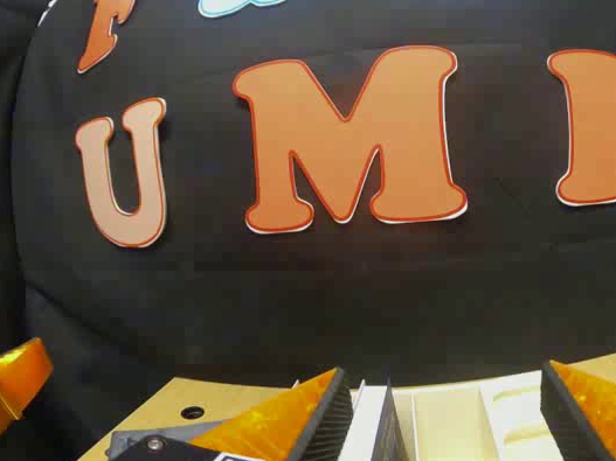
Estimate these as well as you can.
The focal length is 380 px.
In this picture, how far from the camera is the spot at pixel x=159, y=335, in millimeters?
About 809 millimetres.
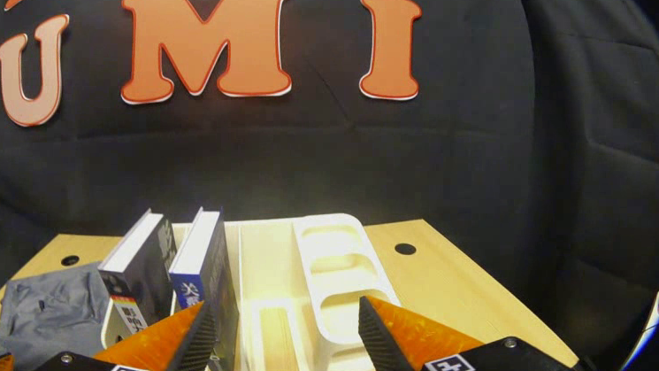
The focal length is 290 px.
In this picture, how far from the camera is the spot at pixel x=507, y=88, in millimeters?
About 663 millimetres.
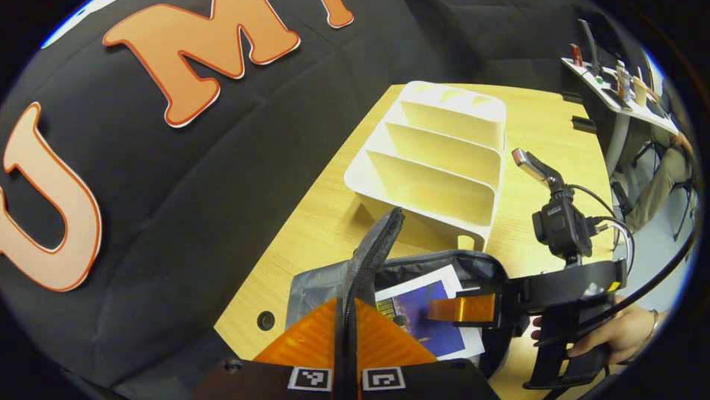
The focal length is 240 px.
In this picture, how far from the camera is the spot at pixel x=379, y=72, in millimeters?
About 802 millimetres.
